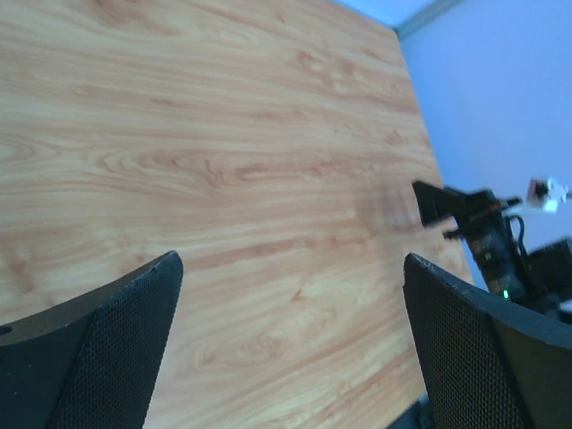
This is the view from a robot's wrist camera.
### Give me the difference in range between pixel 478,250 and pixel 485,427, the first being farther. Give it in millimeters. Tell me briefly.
Around 441 mm deeper.

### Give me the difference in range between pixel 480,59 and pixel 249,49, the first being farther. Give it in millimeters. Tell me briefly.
Around 286 mm deeper.

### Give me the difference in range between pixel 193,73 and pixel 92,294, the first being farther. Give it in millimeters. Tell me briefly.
Around 351 mm deeper.

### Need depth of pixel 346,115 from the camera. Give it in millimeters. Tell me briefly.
About 648 mm from the camera.

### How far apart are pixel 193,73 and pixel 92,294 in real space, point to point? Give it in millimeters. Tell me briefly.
Best guess: 402 mm.

